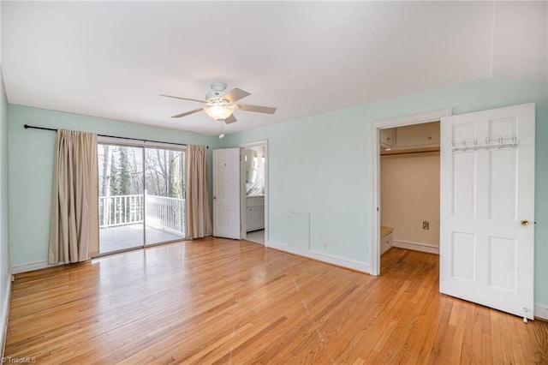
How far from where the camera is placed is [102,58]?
214 centimetres

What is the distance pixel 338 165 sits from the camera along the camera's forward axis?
384 cm

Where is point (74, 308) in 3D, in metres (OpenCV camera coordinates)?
(-2.15, 1.36, 2.55)

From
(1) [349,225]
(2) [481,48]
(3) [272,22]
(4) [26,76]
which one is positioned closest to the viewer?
(3) [272,22]

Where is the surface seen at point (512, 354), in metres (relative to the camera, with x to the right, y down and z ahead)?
(1.89, 1.36, 1.88)

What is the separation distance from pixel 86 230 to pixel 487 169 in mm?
5703

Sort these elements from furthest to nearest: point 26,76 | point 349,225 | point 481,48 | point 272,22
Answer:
point 349,225 → point 26,76 → point 481,48 → point 272,22

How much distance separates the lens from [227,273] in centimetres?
351

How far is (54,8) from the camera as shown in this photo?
153cm

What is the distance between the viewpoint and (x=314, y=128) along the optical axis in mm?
4148

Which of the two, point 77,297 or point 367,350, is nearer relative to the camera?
point 367,350

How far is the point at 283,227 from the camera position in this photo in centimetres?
469

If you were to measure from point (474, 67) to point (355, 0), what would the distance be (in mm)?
1728

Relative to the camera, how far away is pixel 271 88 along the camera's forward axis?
2.87 meters

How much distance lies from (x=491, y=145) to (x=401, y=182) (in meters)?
2.37

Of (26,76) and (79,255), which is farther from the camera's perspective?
(79,255)

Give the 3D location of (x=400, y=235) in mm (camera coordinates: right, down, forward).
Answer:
(2572, 1072, 4828)

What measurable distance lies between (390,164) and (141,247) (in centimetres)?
539

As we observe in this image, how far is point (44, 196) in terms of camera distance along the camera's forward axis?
373 cm

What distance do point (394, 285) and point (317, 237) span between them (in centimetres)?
137

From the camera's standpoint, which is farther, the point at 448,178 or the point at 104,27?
the point at 448,178

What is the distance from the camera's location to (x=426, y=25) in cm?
170

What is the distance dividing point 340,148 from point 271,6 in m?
2.62
